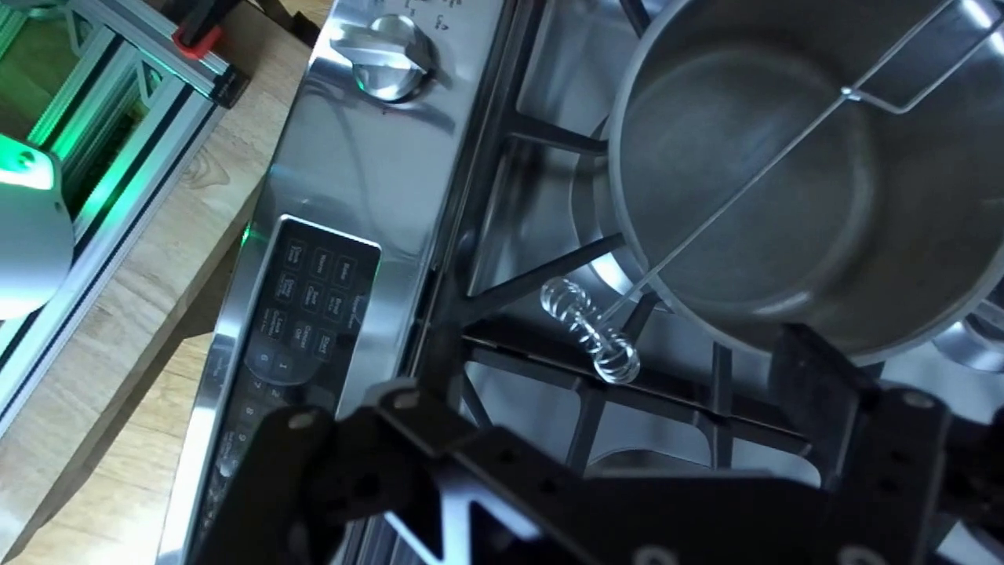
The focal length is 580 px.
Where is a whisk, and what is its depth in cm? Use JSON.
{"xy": [566, 300], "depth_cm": 22.8}
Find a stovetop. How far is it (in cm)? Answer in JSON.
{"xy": [451, 177], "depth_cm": 35.5}
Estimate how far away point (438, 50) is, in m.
0.359
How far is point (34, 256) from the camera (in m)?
0.499
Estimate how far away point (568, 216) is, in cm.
41.7
